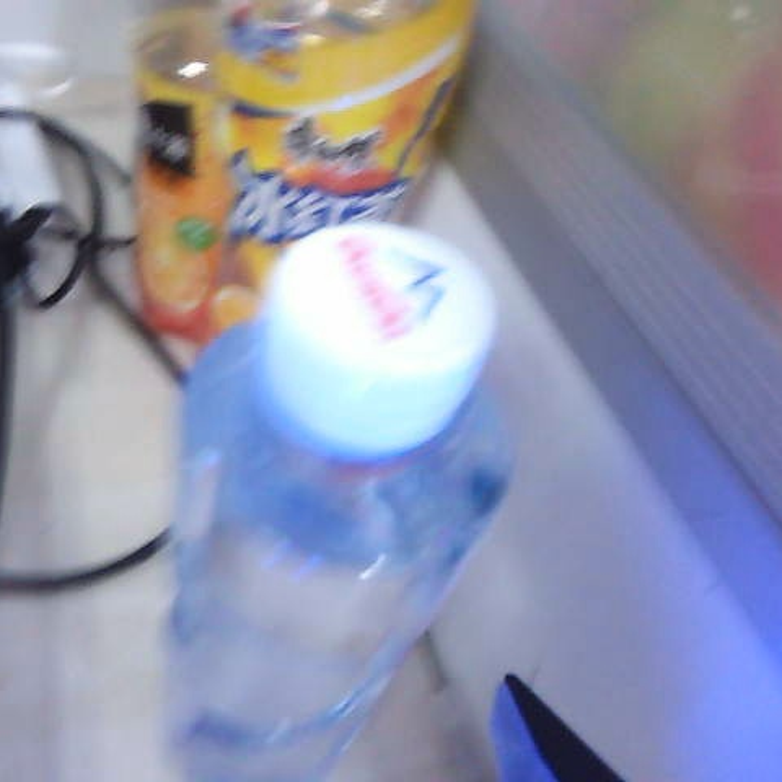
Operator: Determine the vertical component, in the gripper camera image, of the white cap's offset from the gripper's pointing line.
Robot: up by 3.7 cm
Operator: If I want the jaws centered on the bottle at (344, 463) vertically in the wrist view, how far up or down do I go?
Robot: up by 1.5 cm
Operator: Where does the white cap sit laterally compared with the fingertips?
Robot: right by 2.1 cm
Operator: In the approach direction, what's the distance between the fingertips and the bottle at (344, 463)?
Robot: about 2.6 cm
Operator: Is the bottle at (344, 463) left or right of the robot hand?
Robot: right
